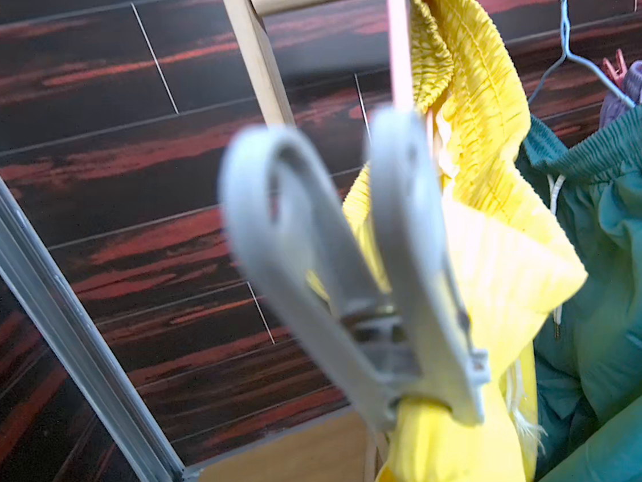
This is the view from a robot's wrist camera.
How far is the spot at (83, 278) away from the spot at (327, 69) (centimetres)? 41.6
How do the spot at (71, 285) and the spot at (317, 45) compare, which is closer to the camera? spot at (317, 45)
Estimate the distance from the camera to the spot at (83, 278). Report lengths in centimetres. 61.1
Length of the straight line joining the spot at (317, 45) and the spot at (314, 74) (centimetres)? 3.1
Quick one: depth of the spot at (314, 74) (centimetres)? 53.1
